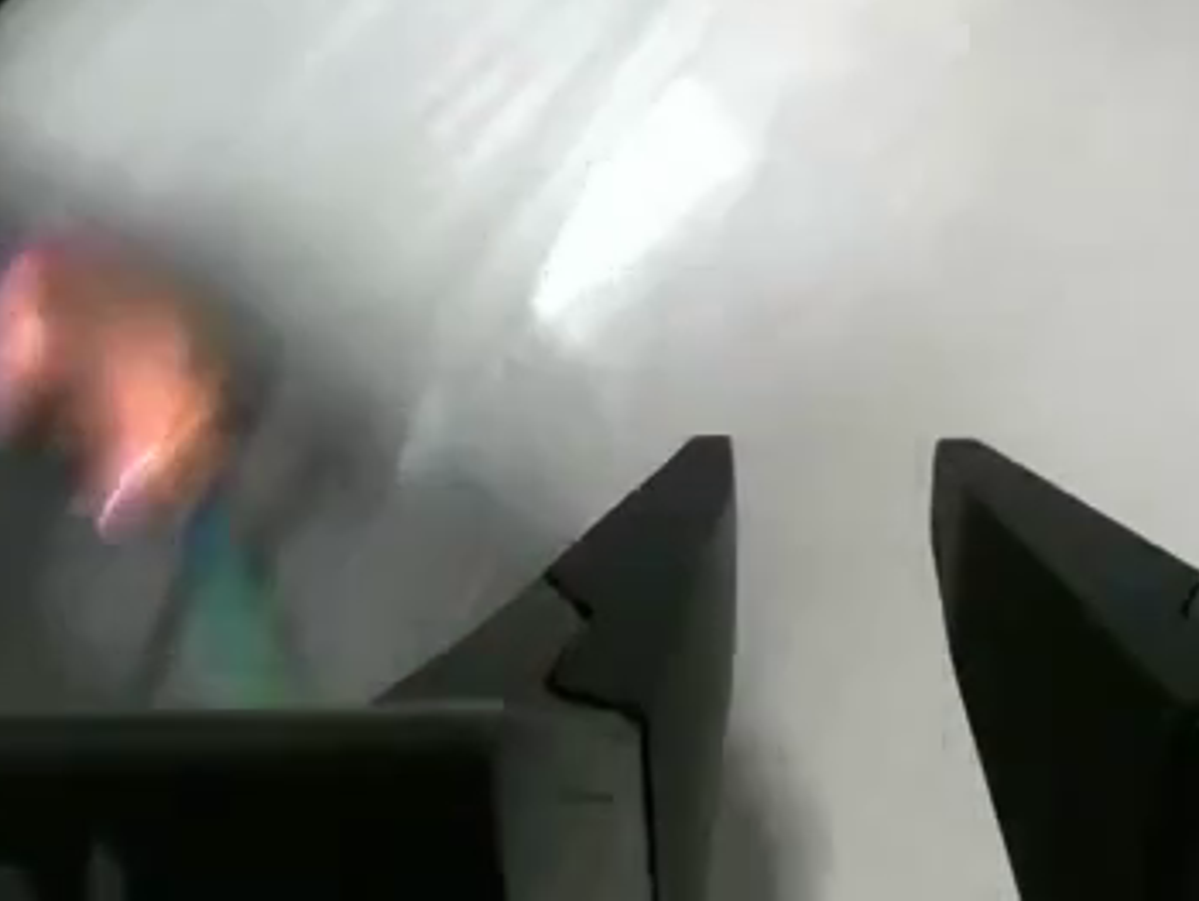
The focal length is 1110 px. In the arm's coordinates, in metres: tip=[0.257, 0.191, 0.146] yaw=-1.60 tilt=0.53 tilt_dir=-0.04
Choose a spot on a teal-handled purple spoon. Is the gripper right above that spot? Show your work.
Teal-handled purple spoon: pixel (138, 440)
Spot straight below the gripper: (774, 497)
Error right in the image ~ -0.153 m
Error up in the image ~ 0.014 m
Image right, in the arm's axes = (cos(yaw), sin(yaw)) = (cos(-1.60), sin(-1.60)) = (-0.029, -1.000)
Image up, in the arm's axes = (-sin(yaw), cos(yaw)) = (1.000, -0.029)
Move = error right * image right + error up * image up = -0.153 * (-0.029, -1.000) + 0.014 * (1.000, -0.029) = (0.018, 0.153) m
Target = tip + move = (0.257, 0.191) + (0.018, 0.153) = (0.275, 0.344) m
Length of the move = sqrt(0.018**2 + 0.153**2) = 0.154 m
Lined up (within 0.02 m)? 0.154 >= 0.02, so no
